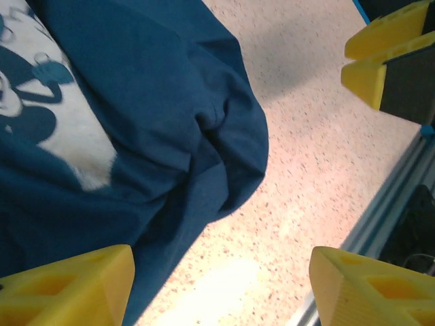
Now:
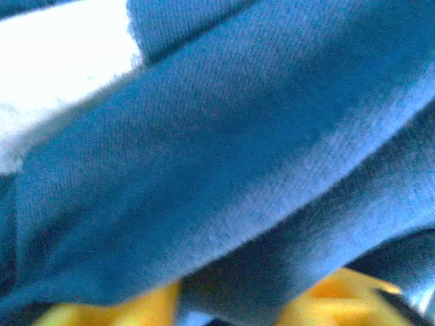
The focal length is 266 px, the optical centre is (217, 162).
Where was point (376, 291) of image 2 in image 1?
on the gripper
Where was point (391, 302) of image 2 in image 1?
on the gripper
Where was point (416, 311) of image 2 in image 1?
on the gripper
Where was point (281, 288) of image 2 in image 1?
on the gripper
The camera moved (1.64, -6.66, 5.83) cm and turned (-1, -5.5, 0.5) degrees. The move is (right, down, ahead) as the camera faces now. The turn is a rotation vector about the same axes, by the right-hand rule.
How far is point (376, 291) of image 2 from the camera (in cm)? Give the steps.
Same point in image 1: it moves with the camera, so can't triangulate
Depth ≈ 6.1 cm
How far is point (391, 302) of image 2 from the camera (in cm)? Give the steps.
Same point in image 1: it moves with the camera, so can't triangulate
Depth ≈ 5.7 cm
